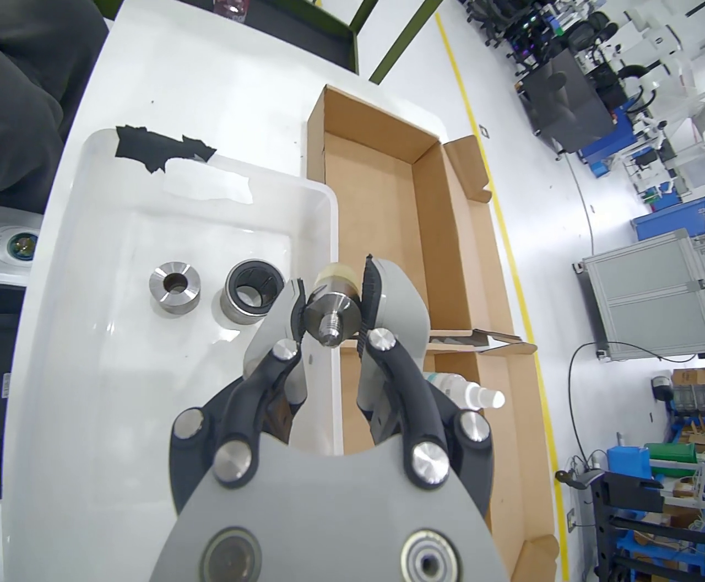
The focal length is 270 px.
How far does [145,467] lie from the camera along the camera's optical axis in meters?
0.219

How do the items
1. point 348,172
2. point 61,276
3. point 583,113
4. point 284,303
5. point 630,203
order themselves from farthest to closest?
point 630,203
point 583,113
point 348,172
point 61,276
point 284,303

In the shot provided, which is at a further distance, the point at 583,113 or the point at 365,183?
the point at 583,113

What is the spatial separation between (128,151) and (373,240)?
29.5cm

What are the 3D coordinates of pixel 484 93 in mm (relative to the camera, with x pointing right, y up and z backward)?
(1357, 1858, -2489)

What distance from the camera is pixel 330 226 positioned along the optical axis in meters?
0.256

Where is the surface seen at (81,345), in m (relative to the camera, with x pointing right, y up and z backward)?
(-0.231, -0.055, -0.216)

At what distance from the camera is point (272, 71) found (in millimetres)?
393

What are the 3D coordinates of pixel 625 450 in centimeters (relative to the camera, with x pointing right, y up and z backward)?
(226.2, -136.8, -190.5)

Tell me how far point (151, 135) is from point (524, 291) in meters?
2.195

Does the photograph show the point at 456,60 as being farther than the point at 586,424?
Yes

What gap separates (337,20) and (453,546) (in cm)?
110.5

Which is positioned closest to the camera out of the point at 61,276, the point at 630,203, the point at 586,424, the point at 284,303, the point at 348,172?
the point at 284,303

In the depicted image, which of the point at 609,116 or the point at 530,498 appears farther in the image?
the point at 609,116

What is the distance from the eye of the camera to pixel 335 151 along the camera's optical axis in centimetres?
40.7

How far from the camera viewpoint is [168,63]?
1.040 ft

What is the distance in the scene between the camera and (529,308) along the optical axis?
1.837 meters

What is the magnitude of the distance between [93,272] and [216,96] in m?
0.268

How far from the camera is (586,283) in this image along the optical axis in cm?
256.7

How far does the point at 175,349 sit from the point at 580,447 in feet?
8.723

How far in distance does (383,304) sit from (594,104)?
4099mm

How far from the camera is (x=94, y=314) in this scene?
0.742 ft

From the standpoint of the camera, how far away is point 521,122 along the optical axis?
113.39 inches
